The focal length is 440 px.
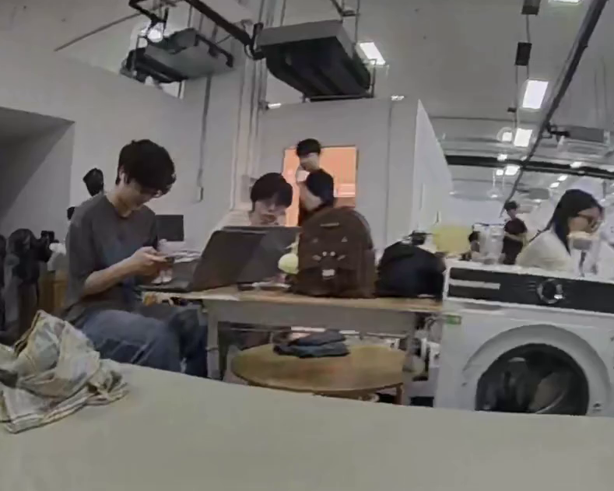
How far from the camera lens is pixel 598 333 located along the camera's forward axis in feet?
3.314

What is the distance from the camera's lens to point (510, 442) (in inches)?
24.59

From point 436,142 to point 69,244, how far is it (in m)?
6.346

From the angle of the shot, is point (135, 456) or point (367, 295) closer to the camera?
point (135, 456)

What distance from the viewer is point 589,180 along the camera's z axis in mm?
6877

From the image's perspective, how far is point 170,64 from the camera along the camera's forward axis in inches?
224.63

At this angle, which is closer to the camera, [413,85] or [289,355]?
[289,355]

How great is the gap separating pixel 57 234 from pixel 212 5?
2.931 m

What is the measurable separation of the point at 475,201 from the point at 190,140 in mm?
4818

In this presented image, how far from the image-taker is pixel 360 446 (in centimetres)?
63.1

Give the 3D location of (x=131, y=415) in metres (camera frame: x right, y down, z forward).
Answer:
(-0.332, 0.290, 0.735)

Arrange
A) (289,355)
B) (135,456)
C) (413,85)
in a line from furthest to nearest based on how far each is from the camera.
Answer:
1. (413,85)
2. (289,355)
3. (135,456)

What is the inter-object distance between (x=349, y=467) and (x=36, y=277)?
15.119 ft

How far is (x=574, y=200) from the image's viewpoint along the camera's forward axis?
166.3 centimetres

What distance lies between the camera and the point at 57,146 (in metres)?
4.721

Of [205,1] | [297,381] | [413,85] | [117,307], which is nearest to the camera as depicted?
[297,381]

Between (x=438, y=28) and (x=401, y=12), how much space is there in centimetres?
75.5

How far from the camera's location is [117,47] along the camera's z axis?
552.2 centimetres

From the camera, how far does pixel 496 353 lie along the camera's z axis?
1118 mm

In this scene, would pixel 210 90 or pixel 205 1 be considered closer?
pixel 205 1

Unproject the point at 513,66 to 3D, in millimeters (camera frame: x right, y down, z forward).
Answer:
(3258, -3193, 6656)

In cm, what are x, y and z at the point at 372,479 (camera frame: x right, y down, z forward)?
(8.1, 30.5, 51.7)

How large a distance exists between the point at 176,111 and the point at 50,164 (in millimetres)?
2000
